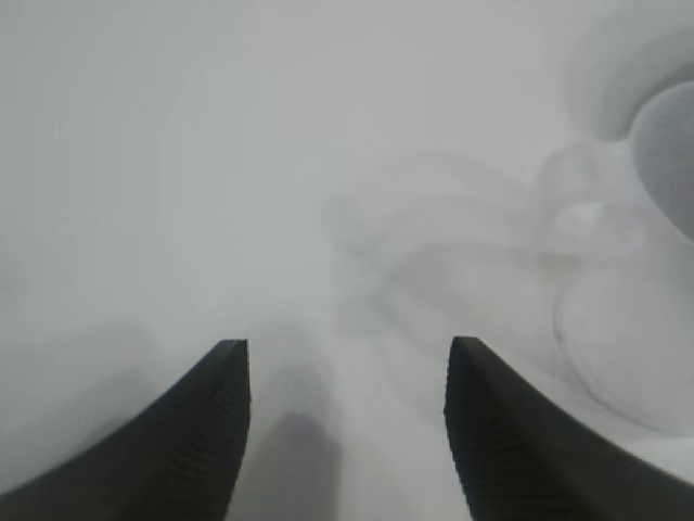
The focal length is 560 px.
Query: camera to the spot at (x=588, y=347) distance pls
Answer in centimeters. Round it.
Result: Roughly 20 cm.
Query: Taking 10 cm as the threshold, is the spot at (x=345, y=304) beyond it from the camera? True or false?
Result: True.
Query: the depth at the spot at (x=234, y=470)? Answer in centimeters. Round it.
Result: Roughly 11 cm.
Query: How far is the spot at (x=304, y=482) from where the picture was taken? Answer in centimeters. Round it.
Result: Roughly 17 cm.
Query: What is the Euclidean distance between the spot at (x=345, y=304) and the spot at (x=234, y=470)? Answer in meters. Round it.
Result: Roughly 0.10 m.
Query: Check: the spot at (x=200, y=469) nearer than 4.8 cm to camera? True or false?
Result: False.
